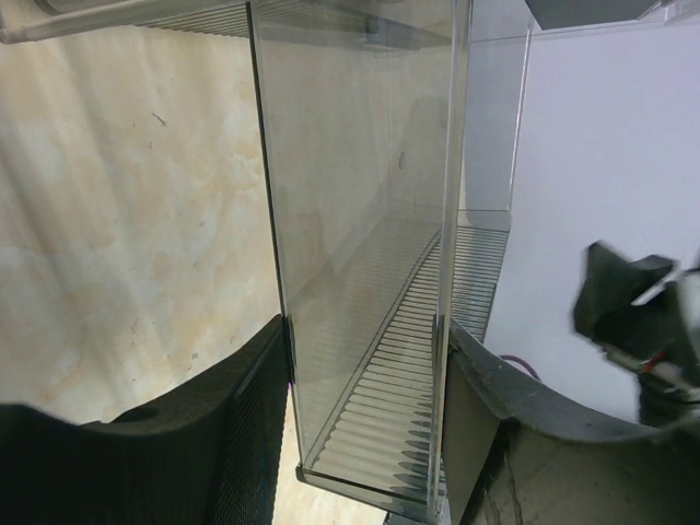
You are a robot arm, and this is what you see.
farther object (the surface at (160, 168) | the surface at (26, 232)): the surface at (160, 168)
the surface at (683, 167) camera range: 598 mm
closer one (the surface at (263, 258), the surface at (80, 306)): the surface at (80, 306)
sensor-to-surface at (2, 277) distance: 116 mm
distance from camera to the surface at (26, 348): 122 mm
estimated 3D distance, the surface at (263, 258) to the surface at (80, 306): 92 mm
